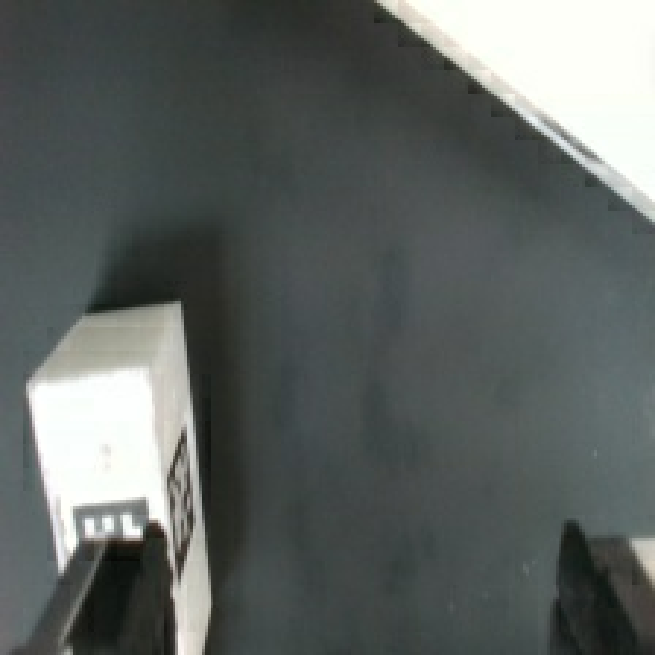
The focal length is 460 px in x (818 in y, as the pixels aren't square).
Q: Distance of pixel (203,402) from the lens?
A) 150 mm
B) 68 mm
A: A
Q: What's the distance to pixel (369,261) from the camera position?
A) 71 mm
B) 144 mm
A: B
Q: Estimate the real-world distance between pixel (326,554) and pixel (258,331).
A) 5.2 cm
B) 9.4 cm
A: A
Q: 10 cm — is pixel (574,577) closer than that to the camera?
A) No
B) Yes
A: B
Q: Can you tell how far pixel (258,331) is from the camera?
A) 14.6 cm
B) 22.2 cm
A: A
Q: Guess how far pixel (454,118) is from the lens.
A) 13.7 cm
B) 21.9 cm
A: A
